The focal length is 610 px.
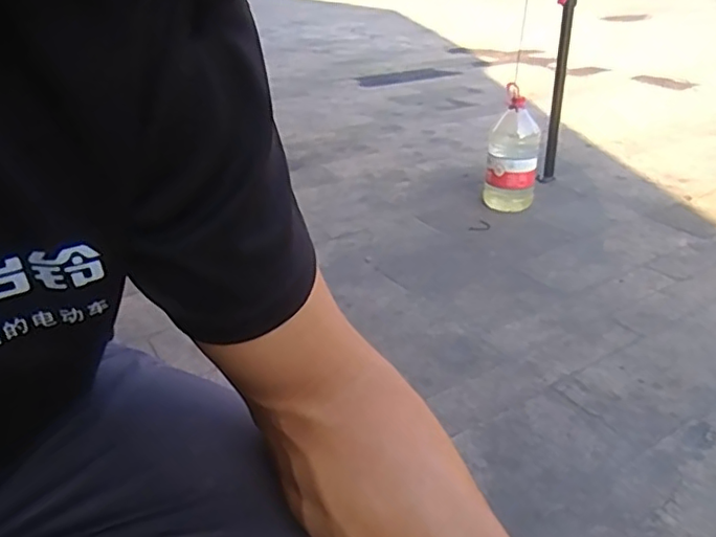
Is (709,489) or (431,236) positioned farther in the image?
(431,236)

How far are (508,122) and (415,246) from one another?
0.433 metres

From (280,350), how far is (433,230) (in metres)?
1.406

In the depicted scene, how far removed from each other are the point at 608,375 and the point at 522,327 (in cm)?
19.7

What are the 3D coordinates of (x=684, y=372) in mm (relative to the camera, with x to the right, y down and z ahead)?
(618, 196, 1159)

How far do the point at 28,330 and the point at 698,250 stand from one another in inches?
63.94

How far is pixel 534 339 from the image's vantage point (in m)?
1.257

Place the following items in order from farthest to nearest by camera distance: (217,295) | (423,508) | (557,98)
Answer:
1. (557,98)
2. (423,508)
3. (217,295)

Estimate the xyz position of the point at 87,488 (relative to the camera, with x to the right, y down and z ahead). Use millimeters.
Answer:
(-180, 146, 407)

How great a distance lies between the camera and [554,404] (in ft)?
3.557

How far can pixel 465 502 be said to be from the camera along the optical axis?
1.013 feet

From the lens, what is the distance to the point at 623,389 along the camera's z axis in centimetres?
111.4

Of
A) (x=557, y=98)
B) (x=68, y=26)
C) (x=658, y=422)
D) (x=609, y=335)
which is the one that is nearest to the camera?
(x=68, y=26)

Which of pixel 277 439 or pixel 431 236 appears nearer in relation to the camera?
pixel 277 439

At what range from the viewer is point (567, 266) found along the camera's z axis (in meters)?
1.515

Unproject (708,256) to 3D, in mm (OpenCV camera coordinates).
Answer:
(871, -29, 1521)

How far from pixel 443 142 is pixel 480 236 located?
2.450 ft

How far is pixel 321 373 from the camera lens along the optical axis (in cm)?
31.3

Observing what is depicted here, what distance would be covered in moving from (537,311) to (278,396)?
1.094 meters

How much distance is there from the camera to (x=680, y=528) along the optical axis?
2.824ft

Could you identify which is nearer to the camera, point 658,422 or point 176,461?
point 176,461

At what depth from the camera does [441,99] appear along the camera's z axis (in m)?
2.694

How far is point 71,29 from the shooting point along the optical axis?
0.194 meters
